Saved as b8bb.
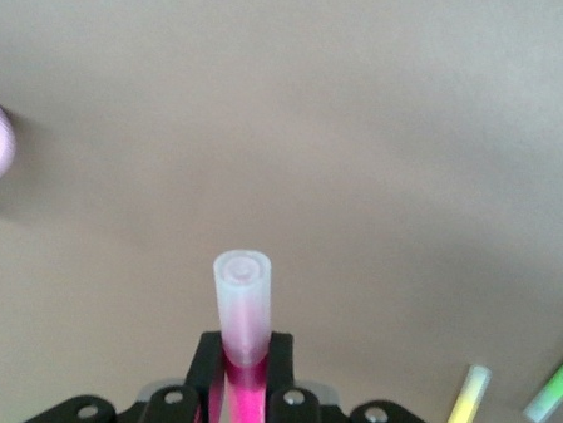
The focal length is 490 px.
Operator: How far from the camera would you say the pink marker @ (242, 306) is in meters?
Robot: Around 0.138 m
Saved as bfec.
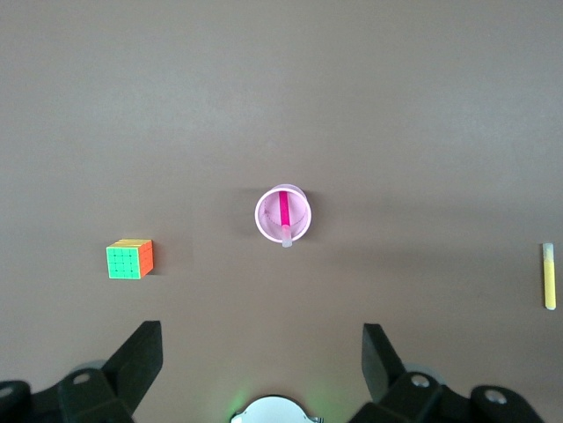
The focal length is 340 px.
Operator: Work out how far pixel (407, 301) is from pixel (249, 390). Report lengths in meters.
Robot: Around 0.383 m
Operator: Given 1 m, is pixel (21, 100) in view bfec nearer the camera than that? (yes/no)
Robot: Yes
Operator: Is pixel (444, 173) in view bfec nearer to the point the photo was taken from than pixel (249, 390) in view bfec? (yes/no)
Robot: Yes
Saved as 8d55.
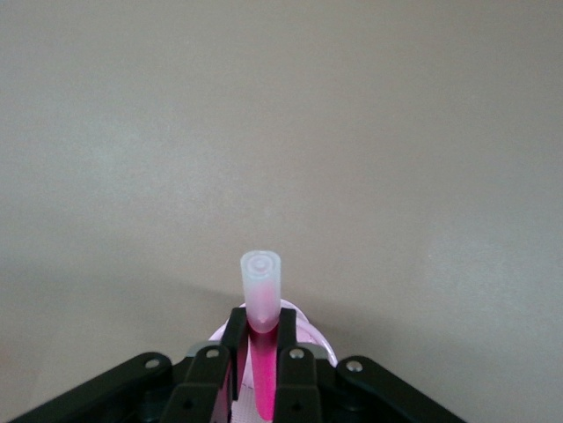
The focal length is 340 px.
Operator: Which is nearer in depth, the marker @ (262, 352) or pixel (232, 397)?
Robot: Pixel (232, 397)
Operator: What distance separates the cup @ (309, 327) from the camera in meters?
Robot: Around 0.257 m
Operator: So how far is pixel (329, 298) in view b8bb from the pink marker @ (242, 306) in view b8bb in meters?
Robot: Around 0.300 m
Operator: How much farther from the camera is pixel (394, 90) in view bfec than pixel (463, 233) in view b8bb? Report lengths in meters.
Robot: 0.193 m
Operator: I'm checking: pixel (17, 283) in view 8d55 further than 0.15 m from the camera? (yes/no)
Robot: Yes
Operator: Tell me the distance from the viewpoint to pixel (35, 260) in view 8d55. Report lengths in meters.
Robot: Around 0.298 m
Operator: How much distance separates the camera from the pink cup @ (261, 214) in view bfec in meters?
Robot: Around 0.588 m
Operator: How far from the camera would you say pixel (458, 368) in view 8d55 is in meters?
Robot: Around 0.304 m
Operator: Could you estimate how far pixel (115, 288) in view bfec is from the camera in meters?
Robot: Around 0.698 m
